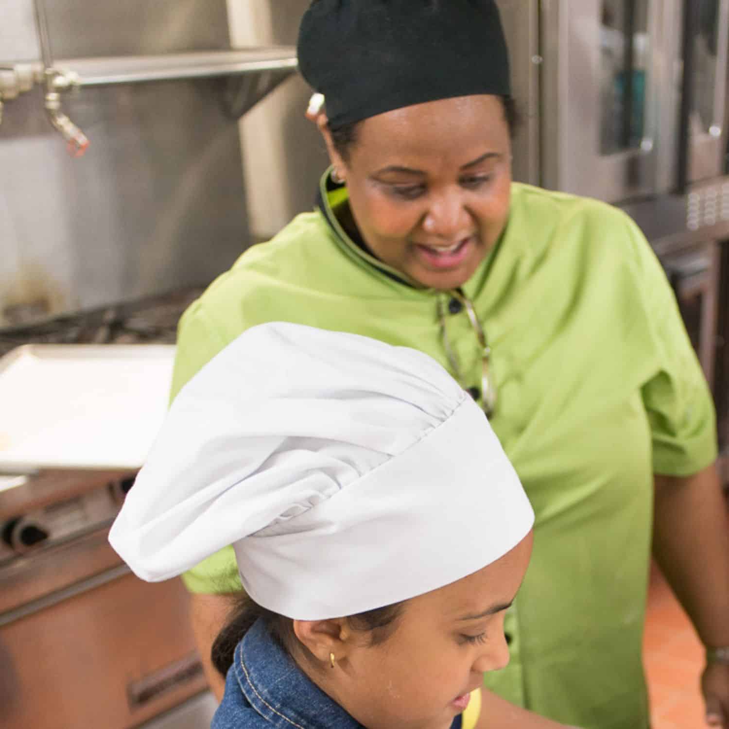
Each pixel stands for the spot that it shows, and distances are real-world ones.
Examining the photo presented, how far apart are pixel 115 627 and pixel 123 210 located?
98cm

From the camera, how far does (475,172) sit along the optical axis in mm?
928

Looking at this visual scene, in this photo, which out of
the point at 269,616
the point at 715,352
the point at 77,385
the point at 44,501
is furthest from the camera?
the point at 715,352

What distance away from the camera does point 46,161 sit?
191 centimetres

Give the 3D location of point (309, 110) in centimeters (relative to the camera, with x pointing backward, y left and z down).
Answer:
(-100, 6, -29)

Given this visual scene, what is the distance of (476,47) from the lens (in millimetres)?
898

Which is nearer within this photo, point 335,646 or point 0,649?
point 335,646

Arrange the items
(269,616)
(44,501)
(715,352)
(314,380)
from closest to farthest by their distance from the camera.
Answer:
(314,380), (269,616), (44,501), (715,352)

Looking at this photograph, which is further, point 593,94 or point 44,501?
point 593,94

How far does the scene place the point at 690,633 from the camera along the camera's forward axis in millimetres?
2354

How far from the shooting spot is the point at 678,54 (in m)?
2.03

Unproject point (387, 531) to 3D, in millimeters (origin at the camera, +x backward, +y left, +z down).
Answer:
(-659, -17, 127)

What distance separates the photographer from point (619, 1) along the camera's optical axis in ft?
6.16

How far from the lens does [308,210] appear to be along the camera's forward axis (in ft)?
5.87

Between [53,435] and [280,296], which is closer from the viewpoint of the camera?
[280,296]

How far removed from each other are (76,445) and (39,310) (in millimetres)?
687

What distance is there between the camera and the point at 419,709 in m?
0.74

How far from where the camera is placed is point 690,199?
7.39ft

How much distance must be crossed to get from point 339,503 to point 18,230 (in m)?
1.54

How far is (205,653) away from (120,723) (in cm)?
71

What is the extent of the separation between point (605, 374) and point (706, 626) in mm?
435

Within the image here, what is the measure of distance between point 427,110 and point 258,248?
31cm

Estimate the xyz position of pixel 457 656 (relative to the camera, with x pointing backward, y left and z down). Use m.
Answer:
(-0.73, -0.08, 0.24)
